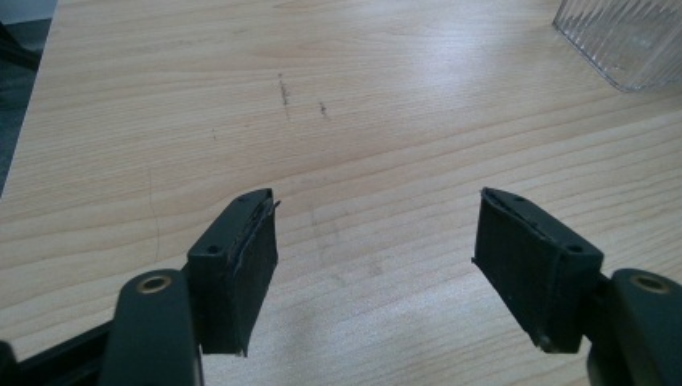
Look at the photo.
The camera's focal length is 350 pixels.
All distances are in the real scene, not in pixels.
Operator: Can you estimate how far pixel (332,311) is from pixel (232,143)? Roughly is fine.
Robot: They're about 107 millimetres apart.
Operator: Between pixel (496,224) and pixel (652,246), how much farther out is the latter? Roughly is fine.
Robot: Roughly 66 millimetres farther from the camera.
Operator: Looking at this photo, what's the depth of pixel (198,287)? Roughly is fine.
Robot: Maybe 69 millimetres.
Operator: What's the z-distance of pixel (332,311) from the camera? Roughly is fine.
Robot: Somewhere near 144 millimetres.
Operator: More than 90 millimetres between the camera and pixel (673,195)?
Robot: Yep
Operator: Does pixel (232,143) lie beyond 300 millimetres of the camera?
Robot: Nope
